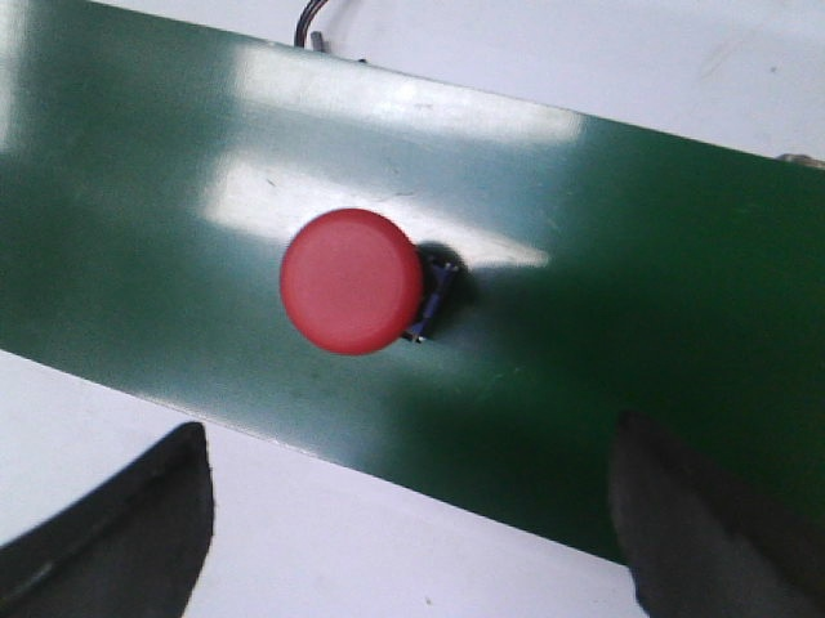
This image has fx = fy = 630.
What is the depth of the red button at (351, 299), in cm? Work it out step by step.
True size ≈ 3.5 cm
Endpoints: (351, 209), (351, 353)
Apparent size = 353 - 209 = 144 px
Distance = focal length * true size / apparent size = 630 * 3.5 / 144 = 15.3 cm
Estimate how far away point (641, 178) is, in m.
0.22
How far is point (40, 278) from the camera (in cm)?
25.8
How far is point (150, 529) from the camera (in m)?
0.09
